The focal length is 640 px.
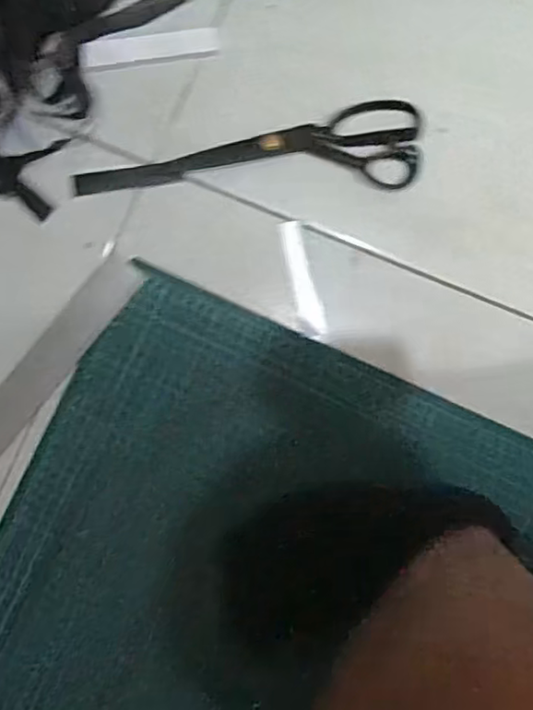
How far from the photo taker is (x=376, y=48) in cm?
55.7

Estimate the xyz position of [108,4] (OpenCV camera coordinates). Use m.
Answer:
(-0.144, -0.317, 0.548)

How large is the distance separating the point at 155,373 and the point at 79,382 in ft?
0.21

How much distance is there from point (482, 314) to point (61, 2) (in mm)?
464

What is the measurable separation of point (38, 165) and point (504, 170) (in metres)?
0.41

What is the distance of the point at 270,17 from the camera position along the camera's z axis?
1.802 ft

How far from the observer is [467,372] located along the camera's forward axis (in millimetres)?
543

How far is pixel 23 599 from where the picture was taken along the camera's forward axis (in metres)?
0.58

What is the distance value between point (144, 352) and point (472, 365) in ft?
0.92

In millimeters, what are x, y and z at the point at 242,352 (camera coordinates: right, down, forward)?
(-20, -4, 559)

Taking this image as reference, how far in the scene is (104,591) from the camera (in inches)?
22.58

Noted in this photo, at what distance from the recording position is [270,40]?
0.55 meters

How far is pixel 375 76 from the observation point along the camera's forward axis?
0.56 metres

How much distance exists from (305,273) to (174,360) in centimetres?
13.6

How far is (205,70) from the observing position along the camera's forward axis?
0.55m

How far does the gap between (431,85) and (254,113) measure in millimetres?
161

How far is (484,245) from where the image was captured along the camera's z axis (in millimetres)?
541

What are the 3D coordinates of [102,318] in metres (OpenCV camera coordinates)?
(-0.142, -0.034, 0.566)
